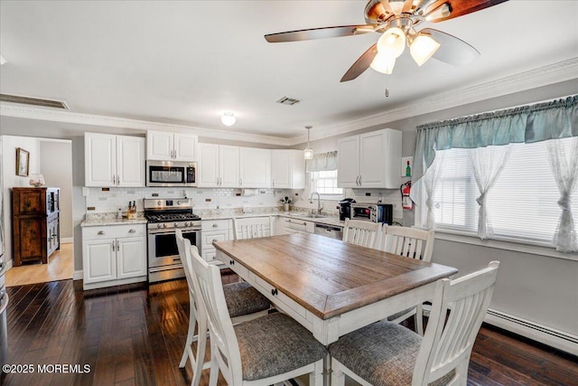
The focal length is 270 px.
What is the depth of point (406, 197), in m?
3.420
